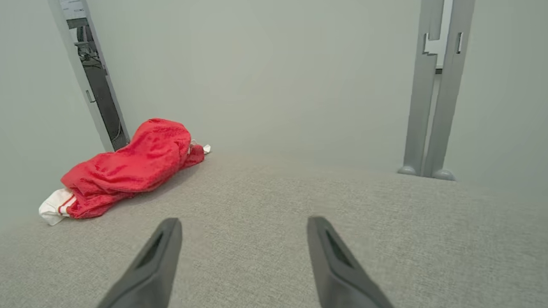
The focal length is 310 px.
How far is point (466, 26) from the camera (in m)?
0.52
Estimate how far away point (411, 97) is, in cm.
61.8
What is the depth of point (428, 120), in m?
0.62
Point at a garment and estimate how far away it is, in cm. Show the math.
Location: (124, 171)
Endpoints: (42, 219), (189, 132)
Size in the image = √((189 - 42)² + (219 - 132)²) = 171 px
Actual size ≈ 24.6 cm
Depth = focal length × actual size / size in the image = 310 × 24.6 / 171 = 44.6 cm
